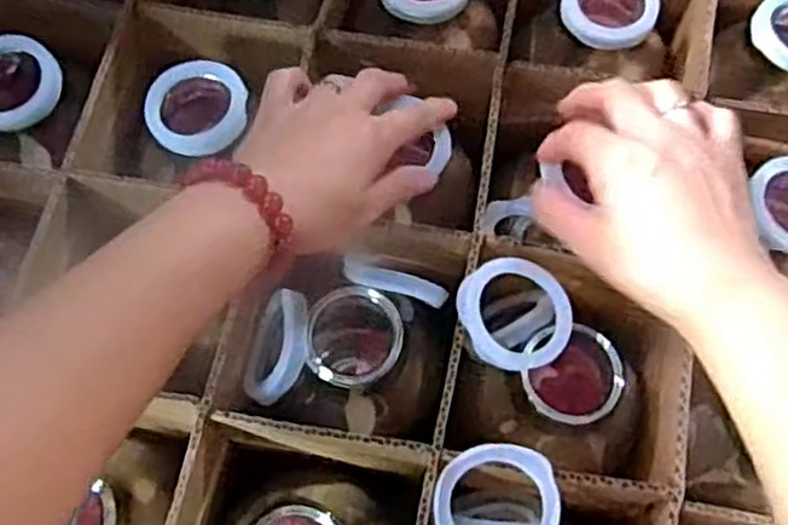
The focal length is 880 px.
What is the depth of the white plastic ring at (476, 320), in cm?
43.8
